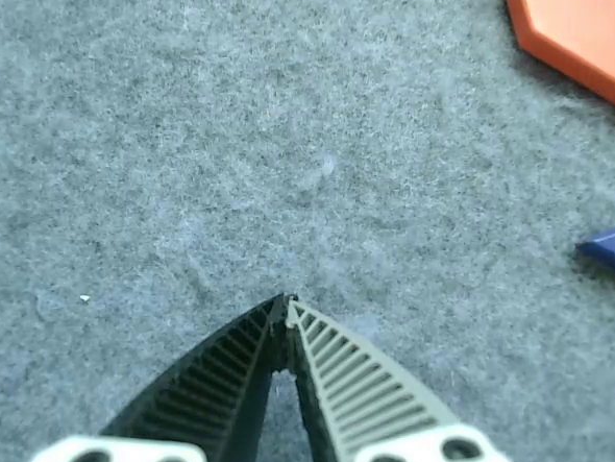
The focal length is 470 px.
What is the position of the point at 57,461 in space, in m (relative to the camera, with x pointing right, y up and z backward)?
(-0.036, -0.034, -0.069)

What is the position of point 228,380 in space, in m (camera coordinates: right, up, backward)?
(-0.016, -0.030, -0.096)

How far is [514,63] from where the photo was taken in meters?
0.148

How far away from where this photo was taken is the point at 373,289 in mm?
138

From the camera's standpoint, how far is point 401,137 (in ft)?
0.480

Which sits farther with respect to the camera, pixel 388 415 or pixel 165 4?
pixel 165 4

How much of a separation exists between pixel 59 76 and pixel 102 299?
0.246ft

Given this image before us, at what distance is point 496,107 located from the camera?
0.146m

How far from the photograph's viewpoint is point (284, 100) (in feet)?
0.494

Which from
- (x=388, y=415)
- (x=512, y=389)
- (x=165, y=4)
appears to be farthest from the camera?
(x=165, y=4)

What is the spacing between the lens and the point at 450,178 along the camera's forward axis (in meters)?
0.143

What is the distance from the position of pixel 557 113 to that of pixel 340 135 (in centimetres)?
6.7

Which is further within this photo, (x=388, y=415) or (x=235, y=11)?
(x=235, y=11)

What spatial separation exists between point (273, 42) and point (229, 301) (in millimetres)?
85

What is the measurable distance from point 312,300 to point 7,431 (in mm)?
96

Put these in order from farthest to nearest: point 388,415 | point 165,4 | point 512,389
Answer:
1. point 165,4
2. point 512,389
3. point 388,415

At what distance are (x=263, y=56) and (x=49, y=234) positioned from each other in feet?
0.286

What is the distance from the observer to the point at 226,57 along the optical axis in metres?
0.154

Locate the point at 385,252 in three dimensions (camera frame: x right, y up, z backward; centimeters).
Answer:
(2.3, -0.7, -14.0)

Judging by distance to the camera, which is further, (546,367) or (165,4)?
(165,4)

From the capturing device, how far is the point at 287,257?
14.2 cm

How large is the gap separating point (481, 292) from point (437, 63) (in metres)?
0.073

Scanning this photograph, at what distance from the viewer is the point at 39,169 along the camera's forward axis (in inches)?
5.96
